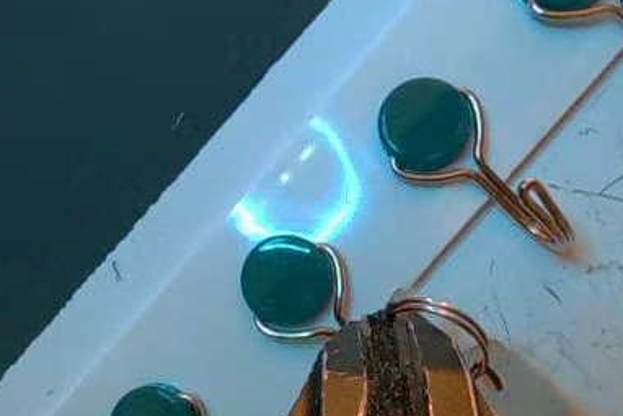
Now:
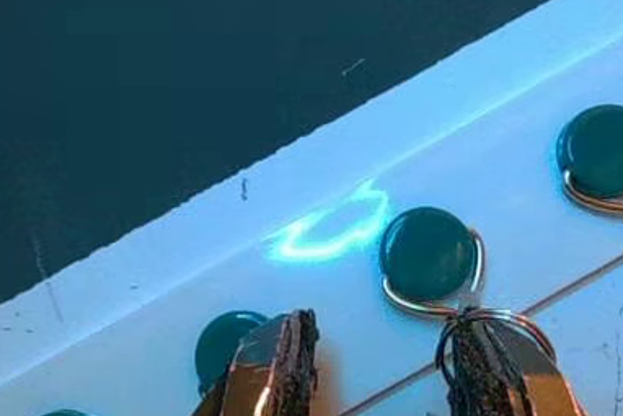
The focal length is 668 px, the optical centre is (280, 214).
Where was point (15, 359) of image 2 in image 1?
out of view
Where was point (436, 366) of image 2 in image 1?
hidden
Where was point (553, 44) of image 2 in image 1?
[351, 36]
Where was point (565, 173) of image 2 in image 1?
[392, 161]
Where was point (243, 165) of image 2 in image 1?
[109, 250]
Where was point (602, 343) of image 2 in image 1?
[481, 307]
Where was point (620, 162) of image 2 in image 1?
[440, 129]
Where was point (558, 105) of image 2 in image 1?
[372, 92]
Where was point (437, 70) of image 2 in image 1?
[254, 99]
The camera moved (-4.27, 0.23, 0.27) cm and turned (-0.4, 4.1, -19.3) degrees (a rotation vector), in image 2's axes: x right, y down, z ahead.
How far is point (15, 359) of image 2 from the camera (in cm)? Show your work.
In image 1: out of view, so can't triangulate
Estimated depth: about 14.6 cm
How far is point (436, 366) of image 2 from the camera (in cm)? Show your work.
In image 1: hidden, so can't triangulate
Estimated depth: about 13.6 cm
